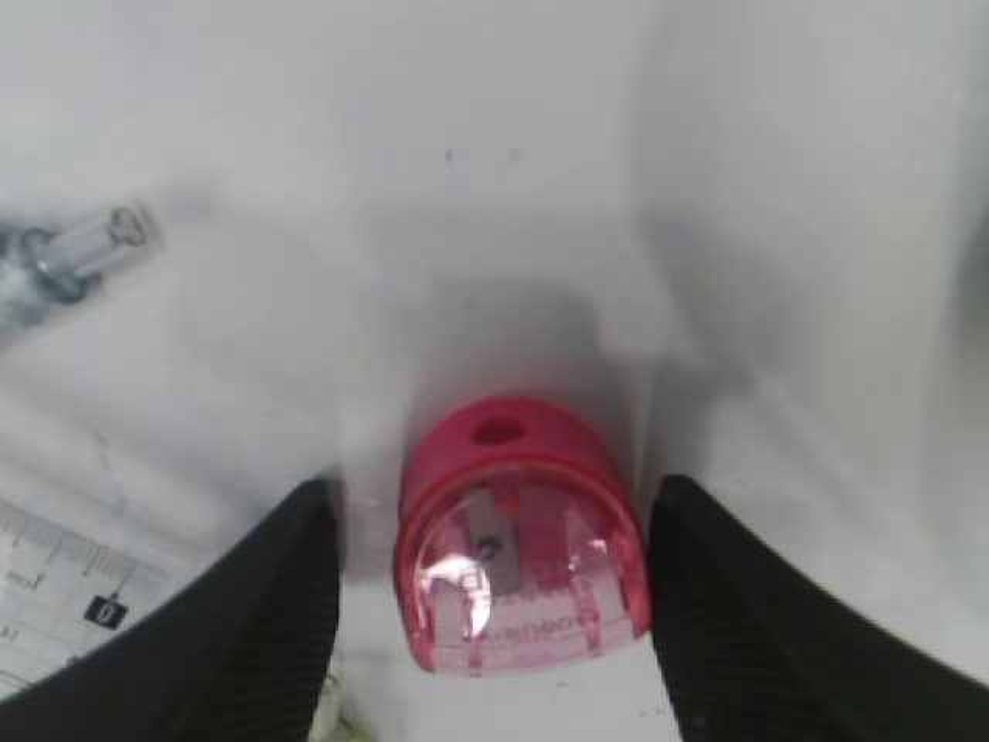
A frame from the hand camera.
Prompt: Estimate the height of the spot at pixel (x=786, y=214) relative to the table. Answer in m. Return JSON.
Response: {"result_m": 0.000}

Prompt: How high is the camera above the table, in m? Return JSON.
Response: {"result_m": 0.103}

